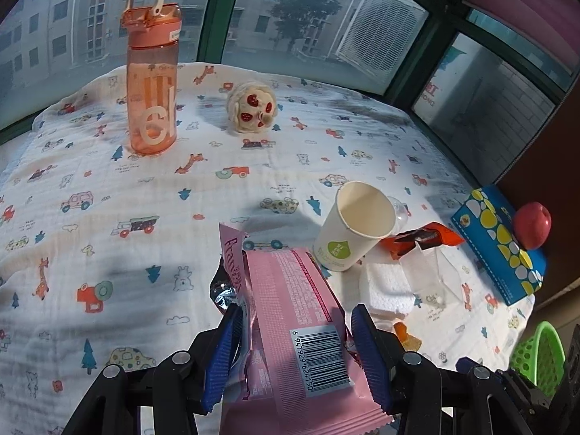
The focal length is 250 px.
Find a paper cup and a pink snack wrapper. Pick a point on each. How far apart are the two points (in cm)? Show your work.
Paper cup: at (361, 217), depth ≈ 27.2 cm
Pink snack wrapper: at (296, 394), depth ≈ 8.8 cm
Difference in the image plane ≈ 11.7 cm
Depth difference = 27.2 - 8.8 = 18.4 cm
Distance = √(difference in the image plane² + depth difference²) = √(11.7² + 18.4²) = 21.8 cm
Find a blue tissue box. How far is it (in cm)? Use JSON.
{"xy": [482, 219], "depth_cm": 35.6}
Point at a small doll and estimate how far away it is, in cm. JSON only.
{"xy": [251, 106], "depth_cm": 33.0}
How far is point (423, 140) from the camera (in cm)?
62.9
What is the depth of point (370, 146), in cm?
48.1
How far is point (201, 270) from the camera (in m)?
0.233
